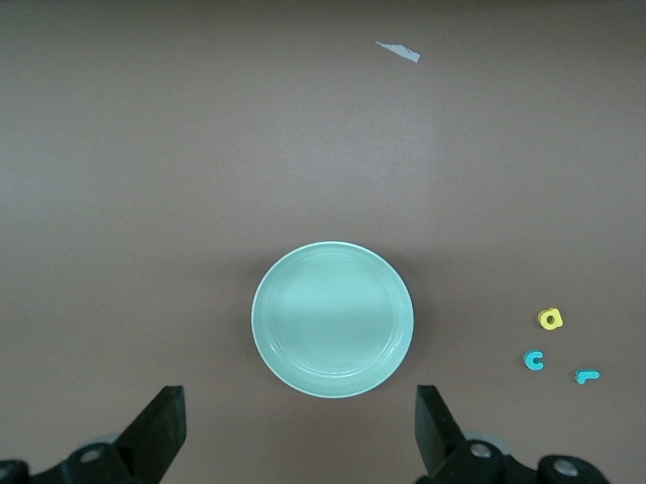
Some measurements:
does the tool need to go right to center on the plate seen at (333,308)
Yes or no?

yes

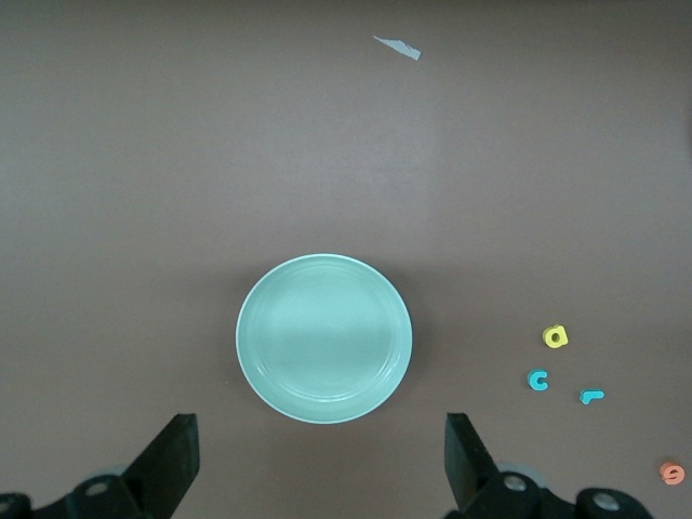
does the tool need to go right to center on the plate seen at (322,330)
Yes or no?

no

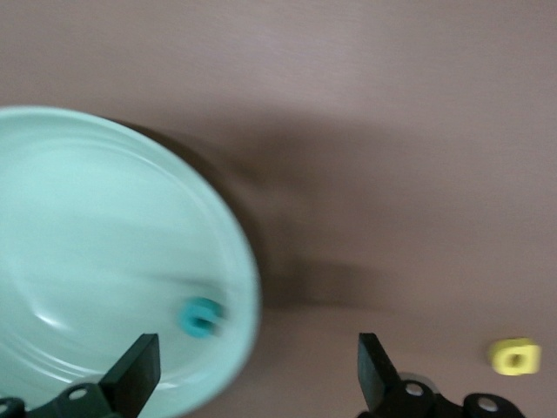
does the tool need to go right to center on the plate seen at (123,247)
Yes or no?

no

